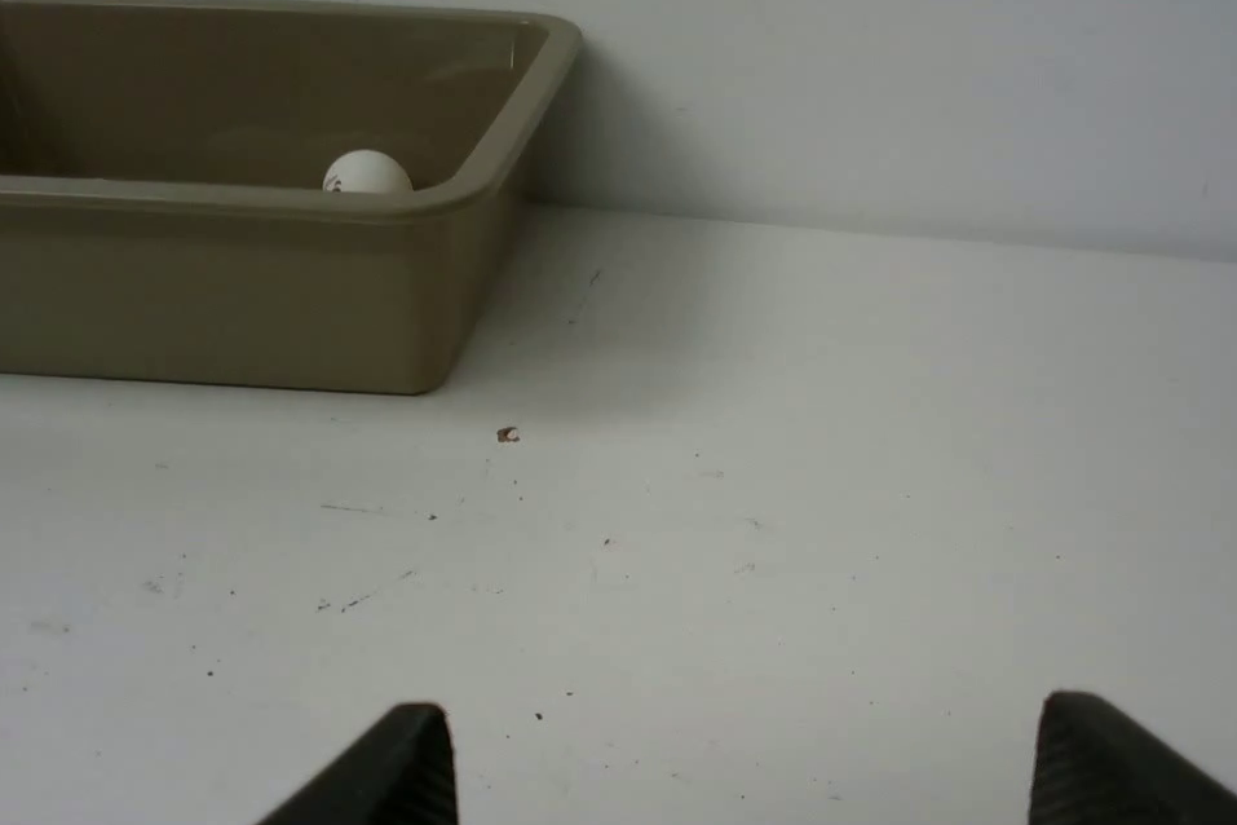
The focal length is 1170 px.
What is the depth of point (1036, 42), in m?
0.518
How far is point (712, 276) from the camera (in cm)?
53.8
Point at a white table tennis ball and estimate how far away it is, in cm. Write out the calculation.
Position in the image: (363, 172)
Endpoints: (327, 171), (405, 171)
Size in the image = 405 - 327 = 78 px
True size ≈ 3.4 cm
Distance from the camera = focal length × true size / size in the image = 1170 × 3.4 / 78 = 51.0 cm
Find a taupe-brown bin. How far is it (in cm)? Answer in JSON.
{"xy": [105, 234], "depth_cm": 39.5}
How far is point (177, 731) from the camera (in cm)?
31.2
